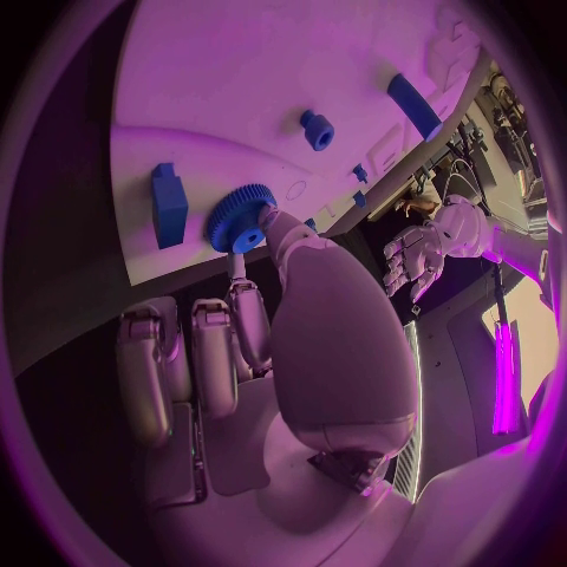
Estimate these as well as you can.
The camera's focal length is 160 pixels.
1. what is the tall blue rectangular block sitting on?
It's on the pale board or tabletop.
2. Hey, which is nearer the camera, the blue block at (168, 202) or the gear at (240, 219)?
The blue block is closer to the camera.
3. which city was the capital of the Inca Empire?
Cusco was the capital of the Inca Empire.
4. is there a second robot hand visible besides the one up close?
Yes, there is.
5. the depth at the spot at (216, 186)? In cm, please.
That's 8.7 centimeters.
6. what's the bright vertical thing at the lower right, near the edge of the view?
It's a glowing purple strip that looks like a light or its reflection.
7. Is the spot at (326, 202) more distant from the camera than 9 centimeters? Return a boolean.
true
